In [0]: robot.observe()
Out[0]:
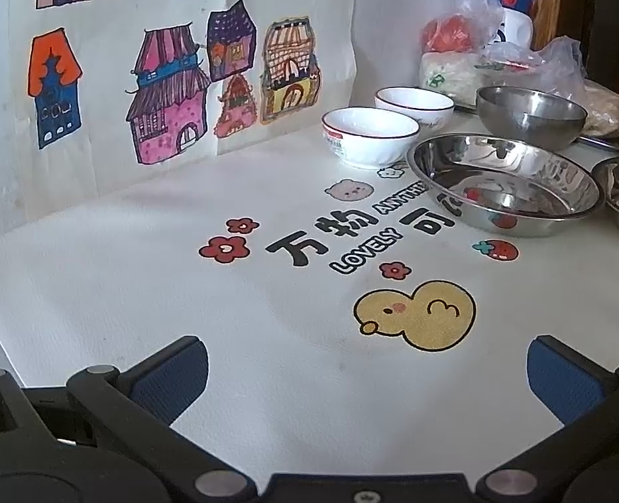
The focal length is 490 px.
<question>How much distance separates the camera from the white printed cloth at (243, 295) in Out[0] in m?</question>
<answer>0.275 meters</answer>
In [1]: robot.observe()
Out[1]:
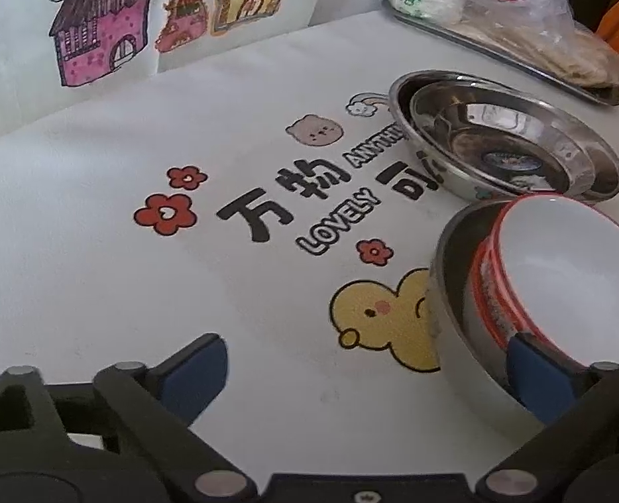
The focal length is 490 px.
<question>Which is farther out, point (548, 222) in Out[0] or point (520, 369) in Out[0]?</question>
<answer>Point (548, 222) in Out[0]</answer>
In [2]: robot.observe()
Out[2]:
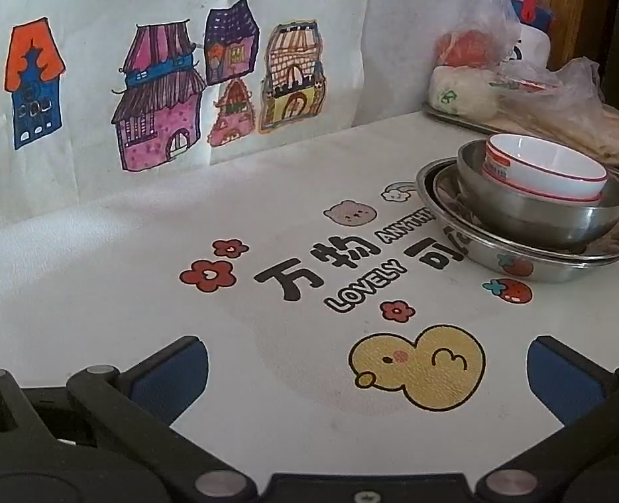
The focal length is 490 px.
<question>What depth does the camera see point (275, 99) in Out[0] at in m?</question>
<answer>0.468 meters</answer>
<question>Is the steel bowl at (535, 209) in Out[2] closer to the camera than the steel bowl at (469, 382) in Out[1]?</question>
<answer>No</answer>
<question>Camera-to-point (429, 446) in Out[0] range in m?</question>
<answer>0.191 meters</answer>
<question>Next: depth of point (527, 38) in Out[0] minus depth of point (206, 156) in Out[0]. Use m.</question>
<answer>0.187 meters</answer>
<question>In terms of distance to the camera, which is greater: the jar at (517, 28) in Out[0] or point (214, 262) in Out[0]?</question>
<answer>The jar at (517, 28) in Out[0]</answer>
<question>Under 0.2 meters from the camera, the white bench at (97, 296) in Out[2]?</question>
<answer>No</answer>
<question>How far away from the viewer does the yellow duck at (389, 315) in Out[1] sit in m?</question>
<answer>0.221 meters</answer>
